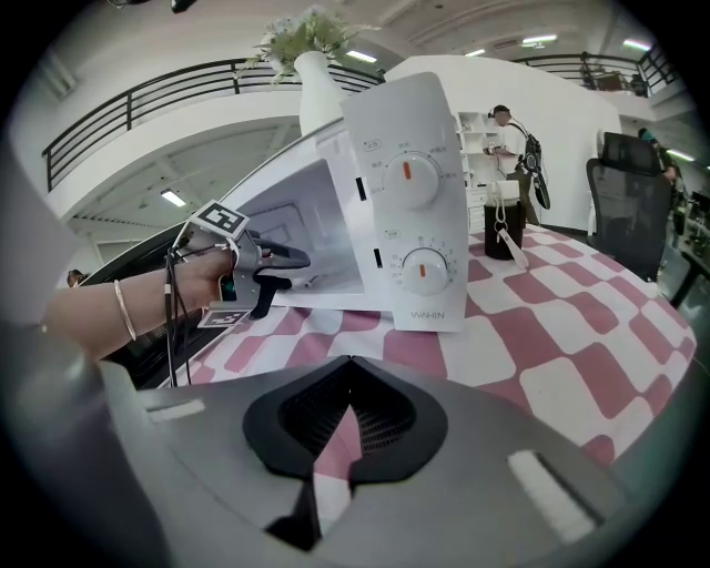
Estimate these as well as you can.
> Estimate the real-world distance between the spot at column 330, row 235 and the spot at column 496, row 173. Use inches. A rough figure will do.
about 129 inches
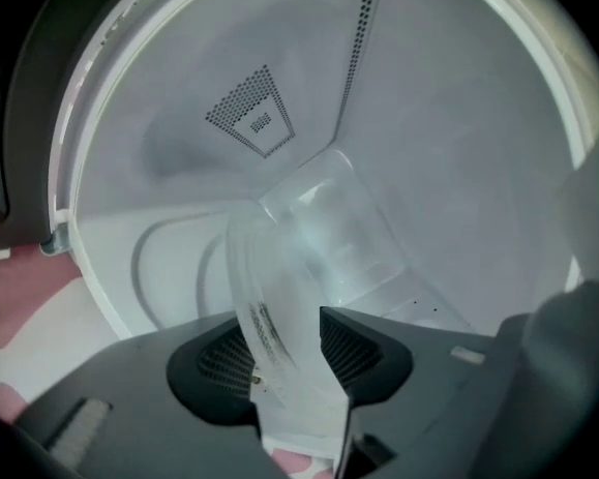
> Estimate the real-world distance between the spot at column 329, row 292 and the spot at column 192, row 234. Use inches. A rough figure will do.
about 10 inches
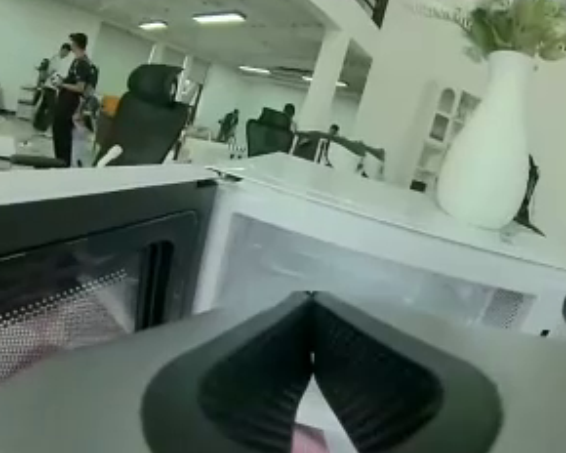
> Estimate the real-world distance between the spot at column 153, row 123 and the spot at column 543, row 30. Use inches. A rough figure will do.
about 46 inches
